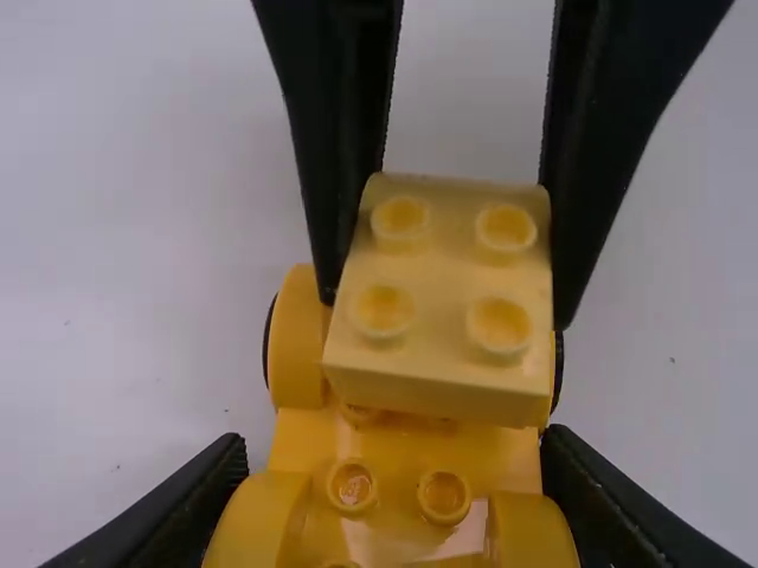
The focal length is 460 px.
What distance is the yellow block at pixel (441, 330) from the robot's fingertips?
1.6 inches
